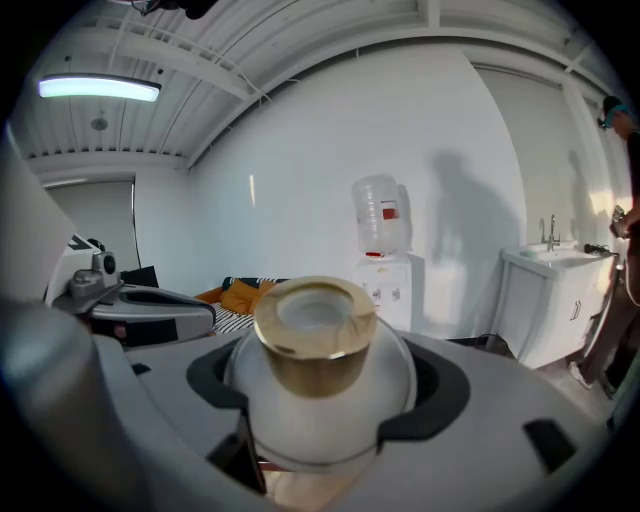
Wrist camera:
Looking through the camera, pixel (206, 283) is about 2.30 m away.
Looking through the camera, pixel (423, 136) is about 0.80 m away.
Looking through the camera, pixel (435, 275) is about 0.96 m away.
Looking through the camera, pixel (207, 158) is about 1.94 m away.
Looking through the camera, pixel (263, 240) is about 1.64 m away.
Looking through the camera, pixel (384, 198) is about 0.78 m away.
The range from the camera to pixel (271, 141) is 1.38 m.
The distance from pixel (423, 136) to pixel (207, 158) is 3.01 m.
